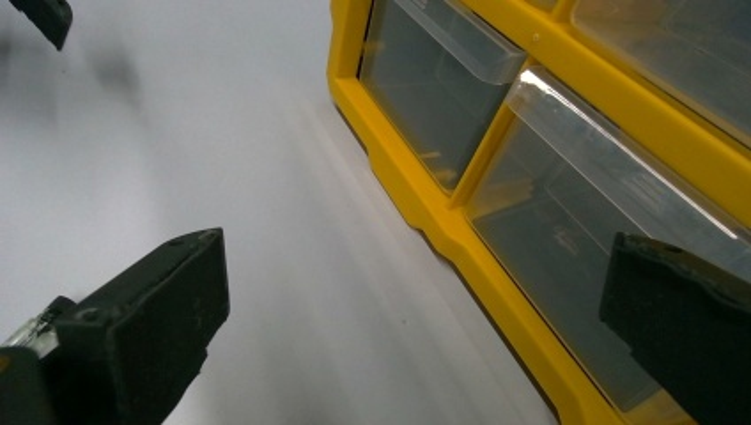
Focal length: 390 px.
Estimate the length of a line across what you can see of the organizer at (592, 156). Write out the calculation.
True size ≈ 11.6 cm
Edge pixels: (448, 260), (675, 85)
Apparent size = sqrt((675 - 448)^2 + (260 - 85)^2) = 287 px
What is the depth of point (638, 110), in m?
0.11
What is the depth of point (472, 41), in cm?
15.2
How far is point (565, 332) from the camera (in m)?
0.16
